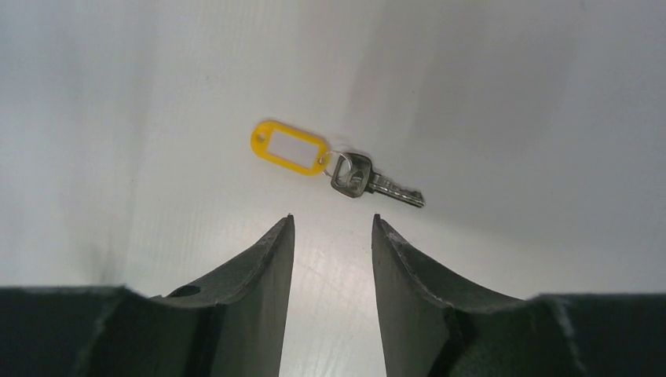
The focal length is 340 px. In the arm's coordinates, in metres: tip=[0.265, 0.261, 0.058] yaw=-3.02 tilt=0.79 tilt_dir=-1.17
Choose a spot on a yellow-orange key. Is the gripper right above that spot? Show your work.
Yellow-orange key: pixel (283, 144)
Spot straight below the gripper: (355, 206)
Gap right in the picture ≈ -0.044 m
Gap up in the picture ≈ 0.035 m
Picture right, in the arm's axes = (cos(yaw), sin(yaw)) = (cos(-3.02), sin(-3.02)) = (-0.993, -0.121)
Picture up, in the arm's axes = (-sin(yaw), cos(yaw)) = (0.121, -0.993)
Move = gap right × picture right + gap up × picture up = -0.044 × (-0.993, -0.121) + 0.035 × (0.121, -0.993) = (0.048, -0.029) m
Goal = tip + move = (0.265, 0.261) + (0.048, -0.029) = (0.313, 0.232) m
Distance to move = √(0.048² + (-0.029)²) = 0.056 m
Lined up (within 0.02 m)? 0.056 ≥ 0.02, so no
